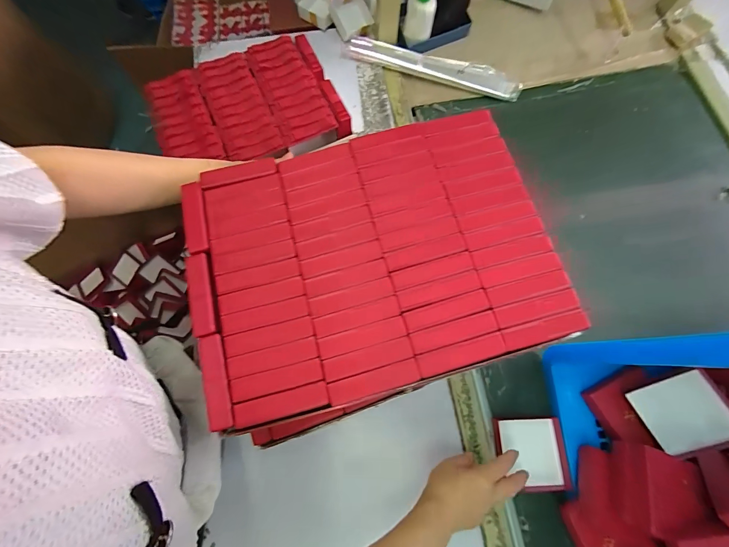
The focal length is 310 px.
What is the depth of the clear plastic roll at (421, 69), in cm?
65.0
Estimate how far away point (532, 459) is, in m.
0.431
